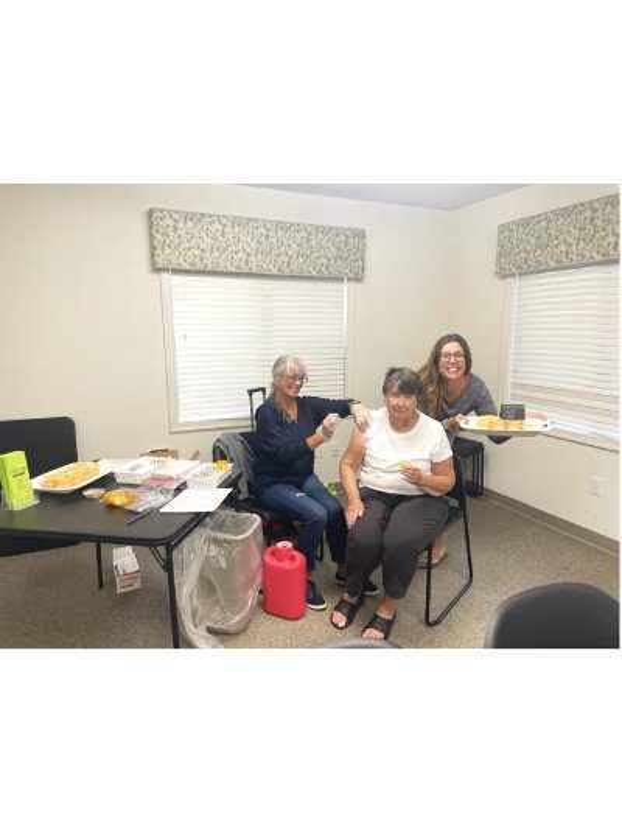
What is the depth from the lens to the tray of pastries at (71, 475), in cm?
181.7
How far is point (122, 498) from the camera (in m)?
1.61
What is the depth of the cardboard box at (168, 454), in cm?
283.8
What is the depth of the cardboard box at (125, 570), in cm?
226.8
